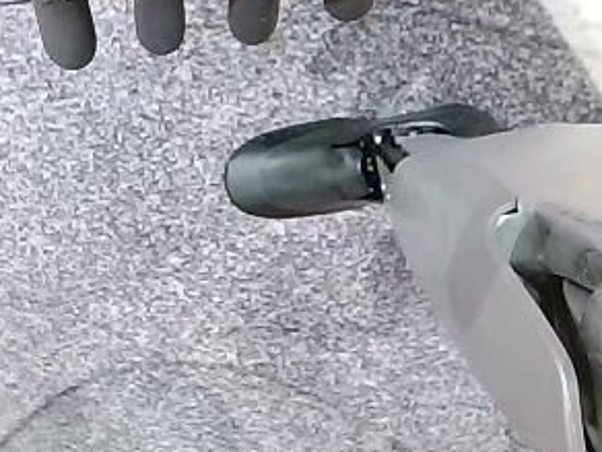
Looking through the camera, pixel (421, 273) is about 25.8 centimetres away.
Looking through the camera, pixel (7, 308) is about 56.7 centimetres away.
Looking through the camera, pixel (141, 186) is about 53.6 centimetres away.
